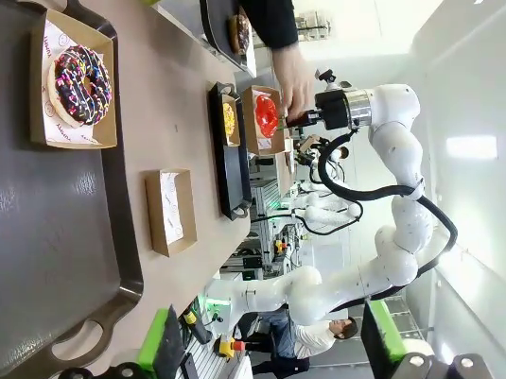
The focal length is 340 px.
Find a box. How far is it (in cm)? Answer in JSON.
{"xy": [158, 203], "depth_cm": 52.3}
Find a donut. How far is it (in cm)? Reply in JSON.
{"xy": [80, 105], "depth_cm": 31.4}
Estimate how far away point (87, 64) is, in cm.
31.9
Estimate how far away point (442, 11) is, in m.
3.030
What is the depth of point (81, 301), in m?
0.344
